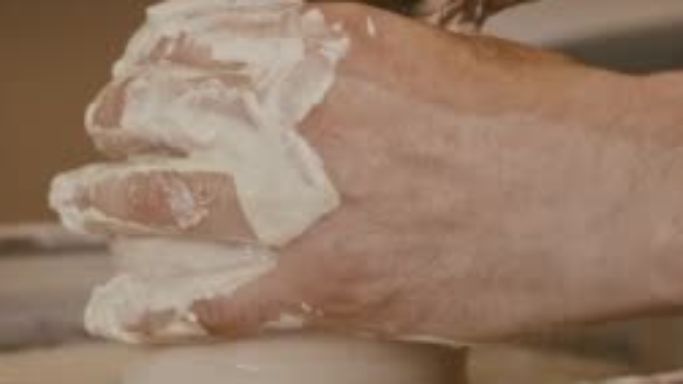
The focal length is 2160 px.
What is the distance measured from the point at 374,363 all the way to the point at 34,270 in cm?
26

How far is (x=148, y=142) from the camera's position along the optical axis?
737 mm

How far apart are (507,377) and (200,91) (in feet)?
0.81

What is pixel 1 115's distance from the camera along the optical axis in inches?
129

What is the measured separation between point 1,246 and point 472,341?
1.06 ft

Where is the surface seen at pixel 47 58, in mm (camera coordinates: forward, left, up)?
(3263, 444, 201)

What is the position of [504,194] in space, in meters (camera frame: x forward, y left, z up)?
(0.69, -0.05, 0.00)

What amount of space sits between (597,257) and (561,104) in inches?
2.0

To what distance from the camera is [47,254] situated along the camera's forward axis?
98 centimetres

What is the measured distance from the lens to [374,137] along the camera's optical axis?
700 millimetres

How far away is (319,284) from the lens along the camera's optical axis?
2.34ft

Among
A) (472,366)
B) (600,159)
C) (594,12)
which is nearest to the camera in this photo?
(600,159)

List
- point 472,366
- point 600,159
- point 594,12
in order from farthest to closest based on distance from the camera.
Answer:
point 594,12, point 472,366, point 600,159

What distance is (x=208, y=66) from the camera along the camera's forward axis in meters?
0.73

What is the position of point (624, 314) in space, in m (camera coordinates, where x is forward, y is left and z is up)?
(0.69, -0.09, -0.04)

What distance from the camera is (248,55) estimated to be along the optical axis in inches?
28.4

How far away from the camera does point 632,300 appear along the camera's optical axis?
69 cm

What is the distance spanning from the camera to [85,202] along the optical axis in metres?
0.74

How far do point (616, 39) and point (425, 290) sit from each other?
0.47 m

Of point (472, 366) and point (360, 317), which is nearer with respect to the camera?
point (360, 317)

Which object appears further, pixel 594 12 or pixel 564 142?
pixel 594 12

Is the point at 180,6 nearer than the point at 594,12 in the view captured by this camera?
Yes

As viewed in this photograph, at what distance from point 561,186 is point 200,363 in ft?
0.54
